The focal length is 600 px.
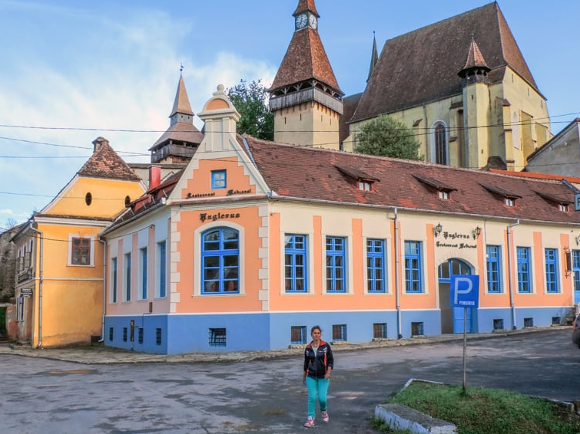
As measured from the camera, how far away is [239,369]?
16.7 meters

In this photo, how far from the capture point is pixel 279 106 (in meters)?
58.2

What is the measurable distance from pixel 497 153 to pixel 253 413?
148ft

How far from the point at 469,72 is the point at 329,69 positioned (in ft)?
47.9

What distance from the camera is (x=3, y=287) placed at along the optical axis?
48089 mm

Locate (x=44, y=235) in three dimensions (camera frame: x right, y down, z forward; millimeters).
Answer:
(-12466, 915, 30115)

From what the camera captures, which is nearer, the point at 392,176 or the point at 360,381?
the point at 360,381

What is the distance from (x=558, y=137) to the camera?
40836mm

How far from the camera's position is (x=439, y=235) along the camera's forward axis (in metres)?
25.8

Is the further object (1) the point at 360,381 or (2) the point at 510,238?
(2) the point at 510,238

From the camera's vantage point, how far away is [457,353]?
1835cm

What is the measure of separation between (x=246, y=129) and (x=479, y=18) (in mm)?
24782

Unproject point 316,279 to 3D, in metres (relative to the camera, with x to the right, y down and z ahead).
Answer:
(0.98, 2.36, 22.48)

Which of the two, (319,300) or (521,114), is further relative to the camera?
(521,114)

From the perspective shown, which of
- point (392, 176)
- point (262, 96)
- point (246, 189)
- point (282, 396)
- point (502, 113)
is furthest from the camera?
point (262, 96)

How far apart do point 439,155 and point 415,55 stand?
12397mm

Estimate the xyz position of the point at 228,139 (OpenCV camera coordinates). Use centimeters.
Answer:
(-236, -296, 2284)

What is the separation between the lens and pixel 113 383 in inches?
569

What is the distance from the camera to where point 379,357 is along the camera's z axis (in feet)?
59.5

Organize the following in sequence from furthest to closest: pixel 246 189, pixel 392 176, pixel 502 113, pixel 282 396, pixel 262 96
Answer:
pixel 262 96 > pixel 502 113 > pixel 392 176 > pixel 246 189 > pixel 282 396

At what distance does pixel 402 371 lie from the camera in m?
15.0

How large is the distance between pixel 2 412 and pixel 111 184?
2276cm

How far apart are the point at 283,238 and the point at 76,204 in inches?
563
